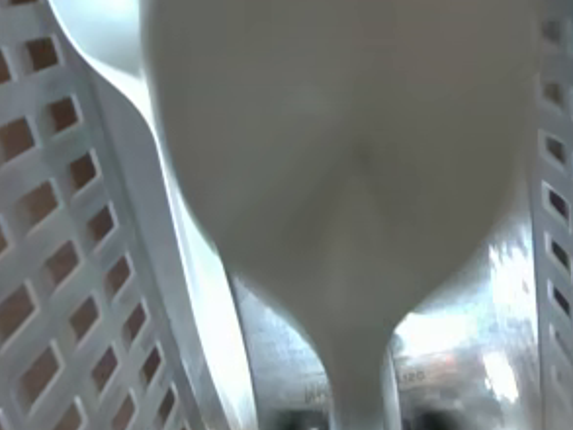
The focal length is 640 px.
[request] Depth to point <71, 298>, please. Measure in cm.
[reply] Around 13.5 cm.
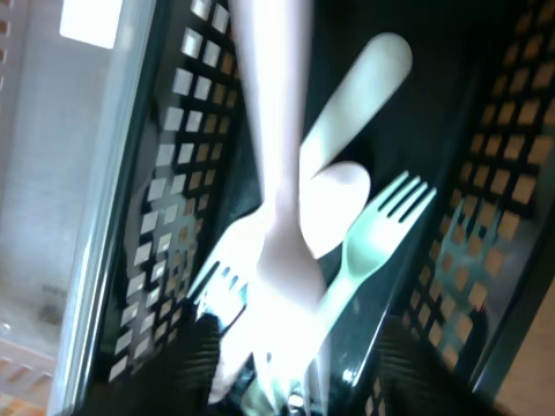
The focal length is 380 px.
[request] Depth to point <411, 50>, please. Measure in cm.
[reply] Around 16.5 cm.
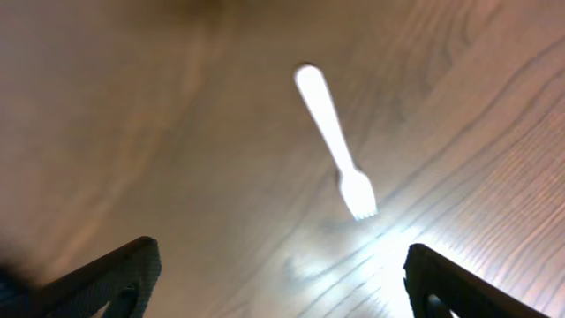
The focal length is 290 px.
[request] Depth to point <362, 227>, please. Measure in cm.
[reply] Around 28.7 cm.
